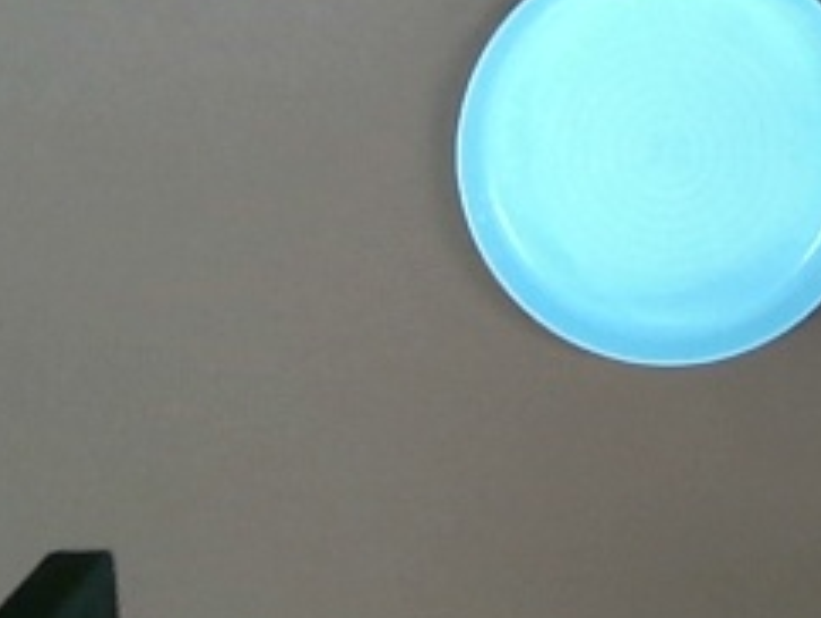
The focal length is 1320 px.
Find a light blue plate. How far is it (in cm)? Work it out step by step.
Position in the image: (670, 137)
Endpoints: (520, 303), (820, 3)
Size in pixels = √((820 - 520)² + (303 - 3)²) = 424 px
True size ≈ 18.6 cm
Depth = focal length · true size / size in pixels = 1320 · 18.6 / 424 = 57.9 cm
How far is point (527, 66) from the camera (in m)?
0.583
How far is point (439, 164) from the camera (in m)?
0.595
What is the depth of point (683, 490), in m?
0.609
